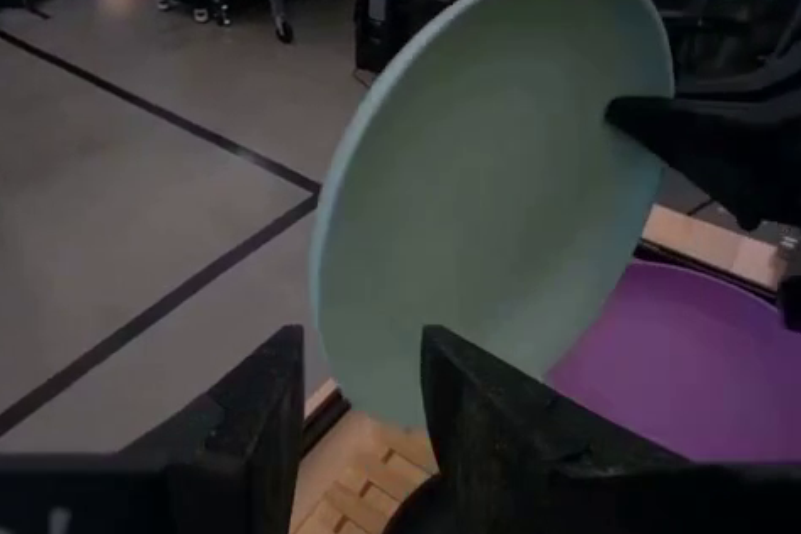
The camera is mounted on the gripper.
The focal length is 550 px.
If the end effector should aim straight at the mint green plate at <489, 193>, what in-plane move is needed? Tell me briefly. 62 mm to the right and 1 mm up, roughly.
Would the gripper still be short of the purple plate at <686, 365> after advancing 500 mm in the direction it points? Yes or no? no
Which direction and how far sideways to align the fingertips with the purple plate at <686, 365>? Tell me briefly. Probably 242 mm to the right.
Would you say the end effector should go up or down, in its camera view, to point directly at the purple plate at <686, 365>? Answer in a sentence. Go down to aim at the purple plate at <686, 365>.
Project the fingertip-to-mint green plate at <489, 193> vector onto the approach axis: how long is it? Answer in a sentence. The mint green plate at <489, 193> is 137 mm ahead.
